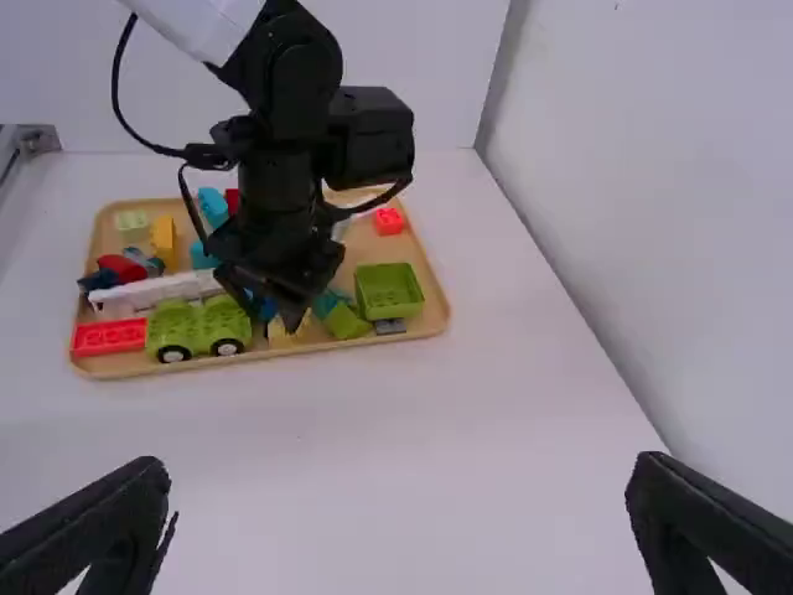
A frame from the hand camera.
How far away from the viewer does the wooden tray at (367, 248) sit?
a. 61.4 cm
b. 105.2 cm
a
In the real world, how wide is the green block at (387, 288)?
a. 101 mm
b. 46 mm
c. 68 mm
c
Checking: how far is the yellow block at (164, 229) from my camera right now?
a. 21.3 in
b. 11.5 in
a
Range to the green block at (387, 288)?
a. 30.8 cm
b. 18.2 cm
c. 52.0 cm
c
